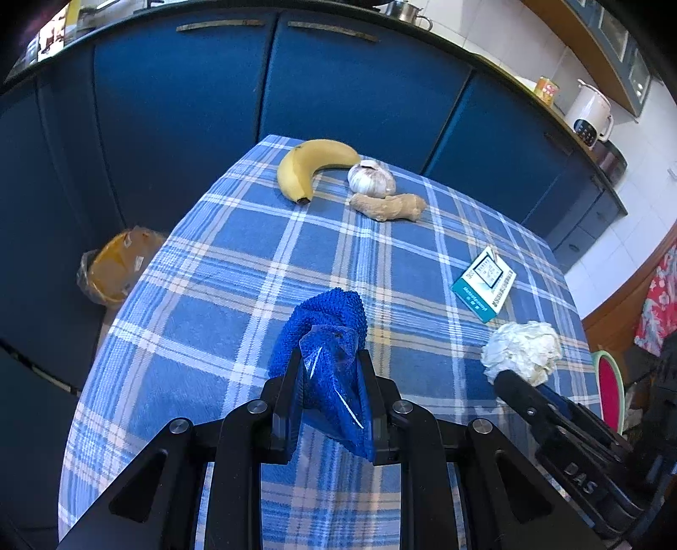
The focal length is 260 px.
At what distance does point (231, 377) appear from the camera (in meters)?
0.142

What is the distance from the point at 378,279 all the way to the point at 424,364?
80 millimetres

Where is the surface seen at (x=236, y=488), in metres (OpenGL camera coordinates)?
(-0.023, -0.047, -0.045)

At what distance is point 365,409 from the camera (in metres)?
0.079

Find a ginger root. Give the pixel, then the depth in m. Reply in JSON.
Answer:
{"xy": [389, 207], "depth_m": 0.255}

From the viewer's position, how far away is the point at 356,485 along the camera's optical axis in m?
0.120

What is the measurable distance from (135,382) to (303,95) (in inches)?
19.29

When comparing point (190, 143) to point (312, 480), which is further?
point (190, 143)

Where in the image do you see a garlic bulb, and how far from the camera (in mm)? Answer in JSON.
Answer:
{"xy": [372, 178], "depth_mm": 262}

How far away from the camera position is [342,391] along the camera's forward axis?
9.4cm

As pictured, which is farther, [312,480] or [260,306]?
[260,306]

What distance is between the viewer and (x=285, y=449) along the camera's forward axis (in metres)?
0.067

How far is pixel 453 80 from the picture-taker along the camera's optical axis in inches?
13.84

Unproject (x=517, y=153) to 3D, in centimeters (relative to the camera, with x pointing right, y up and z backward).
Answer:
(48.4, 35.5, -48.8)

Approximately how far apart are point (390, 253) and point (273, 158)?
0.195 metres

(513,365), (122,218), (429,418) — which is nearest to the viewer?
(429,418)

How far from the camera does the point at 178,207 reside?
1.739ft

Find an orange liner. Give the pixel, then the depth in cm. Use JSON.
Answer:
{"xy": [114, 271], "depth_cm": 49.6}

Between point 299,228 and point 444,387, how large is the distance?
179 mm

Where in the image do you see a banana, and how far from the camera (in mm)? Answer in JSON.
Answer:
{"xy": [309, 169], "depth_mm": 257}

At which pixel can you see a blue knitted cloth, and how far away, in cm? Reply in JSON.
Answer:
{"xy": [326, 313], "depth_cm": 13.8}

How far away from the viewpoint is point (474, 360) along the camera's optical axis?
18.9cm
